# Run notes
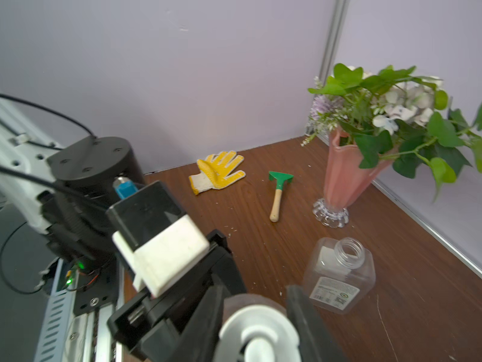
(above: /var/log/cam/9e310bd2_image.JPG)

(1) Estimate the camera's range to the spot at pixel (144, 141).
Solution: 64.9 centimetres
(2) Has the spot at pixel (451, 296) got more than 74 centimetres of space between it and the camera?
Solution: No
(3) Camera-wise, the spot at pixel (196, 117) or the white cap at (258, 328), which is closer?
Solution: The white cap at (258, 328)
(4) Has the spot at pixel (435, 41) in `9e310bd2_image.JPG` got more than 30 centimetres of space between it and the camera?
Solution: Yes
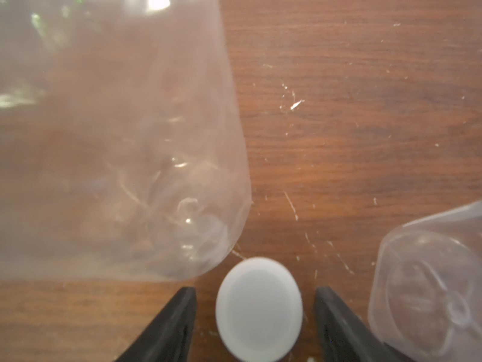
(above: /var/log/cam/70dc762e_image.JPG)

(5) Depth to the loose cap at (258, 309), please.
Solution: 9.6 centimetres
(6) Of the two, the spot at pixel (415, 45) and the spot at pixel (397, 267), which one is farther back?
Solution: The spot at pixel (415, 45)
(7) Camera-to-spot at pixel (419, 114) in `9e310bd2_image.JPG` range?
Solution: 30.0 centimetres
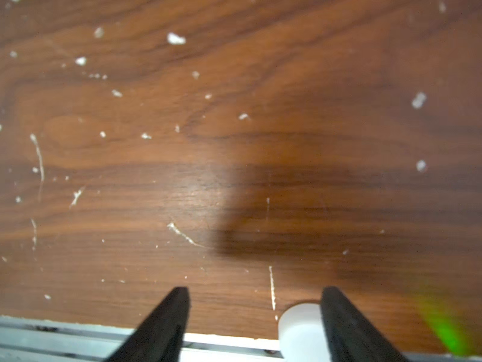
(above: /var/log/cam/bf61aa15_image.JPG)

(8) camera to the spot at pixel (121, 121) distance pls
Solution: 10.9 centimetres
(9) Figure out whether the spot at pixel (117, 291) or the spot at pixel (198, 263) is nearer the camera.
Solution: The spot at pixel (198, 263)
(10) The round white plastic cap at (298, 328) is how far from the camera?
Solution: 11.3 centimetres
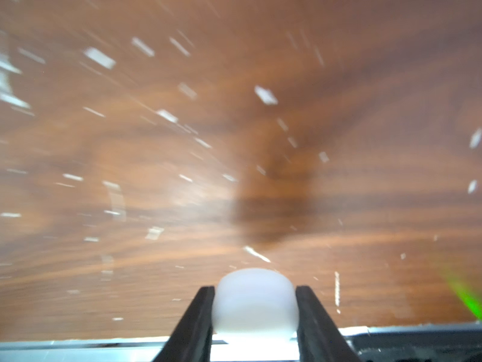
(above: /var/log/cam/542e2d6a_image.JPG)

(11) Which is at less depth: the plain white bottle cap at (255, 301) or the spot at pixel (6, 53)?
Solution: The plain white bottle cap at (255, 301)
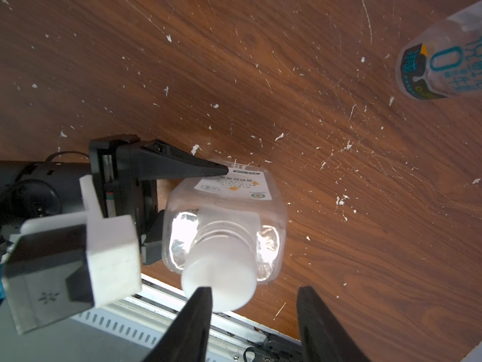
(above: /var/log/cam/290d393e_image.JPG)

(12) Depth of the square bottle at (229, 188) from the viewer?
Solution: 16.5 centimetres
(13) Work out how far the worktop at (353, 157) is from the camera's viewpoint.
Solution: 26.6 centimetres
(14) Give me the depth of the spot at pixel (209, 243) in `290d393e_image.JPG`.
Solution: 11.1 centimetres
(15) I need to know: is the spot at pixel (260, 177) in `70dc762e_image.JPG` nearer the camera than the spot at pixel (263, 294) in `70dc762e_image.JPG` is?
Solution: No
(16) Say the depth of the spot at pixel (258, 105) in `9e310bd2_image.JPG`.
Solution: 70.4 centimetres
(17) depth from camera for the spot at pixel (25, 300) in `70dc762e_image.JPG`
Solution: 10.9 centimetres
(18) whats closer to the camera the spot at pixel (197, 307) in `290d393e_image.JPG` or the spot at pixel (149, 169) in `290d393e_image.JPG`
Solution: The spot at pixel (197, 307) in `290d393e_image.JPG`
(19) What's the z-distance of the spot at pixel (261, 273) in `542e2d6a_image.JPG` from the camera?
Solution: 8.6 centimetres
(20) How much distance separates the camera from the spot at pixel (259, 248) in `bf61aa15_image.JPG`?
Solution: 11.4 centimetres
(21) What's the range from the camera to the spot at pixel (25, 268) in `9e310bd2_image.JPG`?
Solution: 43.7 centimetres
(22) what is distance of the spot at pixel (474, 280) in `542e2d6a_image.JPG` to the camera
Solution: 12.1 centimetres
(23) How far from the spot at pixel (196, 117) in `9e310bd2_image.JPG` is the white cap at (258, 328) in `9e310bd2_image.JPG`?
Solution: 65.7 centimetres
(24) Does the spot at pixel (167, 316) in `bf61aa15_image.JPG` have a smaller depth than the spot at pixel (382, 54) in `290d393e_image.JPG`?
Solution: Yes
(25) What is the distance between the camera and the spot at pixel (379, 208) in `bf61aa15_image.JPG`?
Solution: 9.4 centimetres
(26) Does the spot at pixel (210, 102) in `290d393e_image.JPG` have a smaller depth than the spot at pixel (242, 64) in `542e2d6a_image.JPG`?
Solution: No
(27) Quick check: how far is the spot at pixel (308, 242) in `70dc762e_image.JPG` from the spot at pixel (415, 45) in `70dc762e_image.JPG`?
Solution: 17.0 centimetres
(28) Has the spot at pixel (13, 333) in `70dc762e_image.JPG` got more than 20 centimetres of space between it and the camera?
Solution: No
